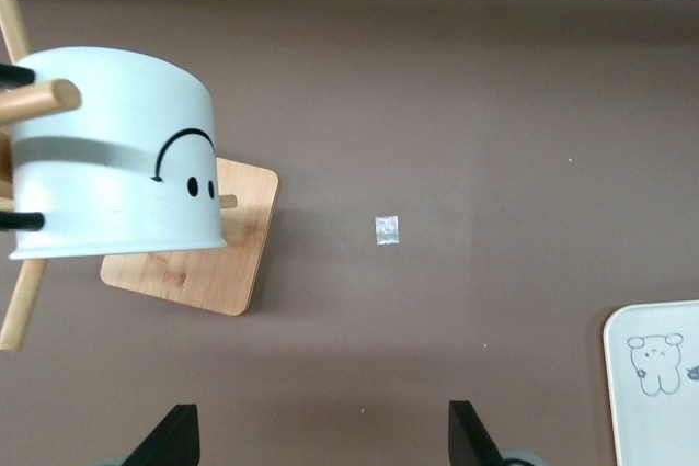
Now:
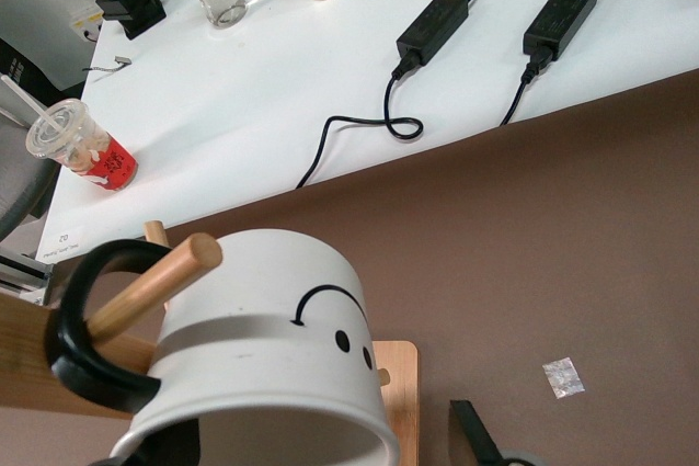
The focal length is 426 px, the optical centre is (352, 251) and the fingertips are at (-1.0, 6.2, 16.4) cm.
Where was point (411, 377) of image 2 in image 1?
[267, 202]
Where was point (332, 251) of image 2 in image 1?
[198, 87]
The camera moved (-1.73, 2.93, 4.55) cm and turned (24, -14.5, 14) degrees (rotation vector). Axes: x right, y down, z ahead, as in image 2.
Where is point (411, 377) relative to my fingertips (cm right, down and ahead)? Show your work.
Same point in image 1: (267, 202)
Lens distortion: small
Corrected for the turn = (267, 202) rotated by (-24, 14.5, -14) degrees = (388, 393)
Shift in x = 388 − 411 = -23 px
Pixels from centre = 388 − 352 = 36 px
Depth = (focal length × move right − pixels from centre × move ahead) / shift = (426 × (-1.73) − 36 × 4.55) / (-23) = (-736.98 − 163.8) / (-23) = -900.78 / (-23) = 39.2 cm
Right of the camera = (x − centre x) × depth / focal length = (411 − 352) × 39.2 / 426 = 5.4 cm
Down from the camera = (y − centre y) × depth / focal length = (377 − 251) × 39.2 / 426 = 11.6 cm
From the fingertips = (right, down, depth) − fingertips = (5.4, 11.6, 39.2) − (-1.0, 6.2, 16.4) = (6.4, 5.4, 22.8) cm
If I closed now, would that point be between the fingertips? no
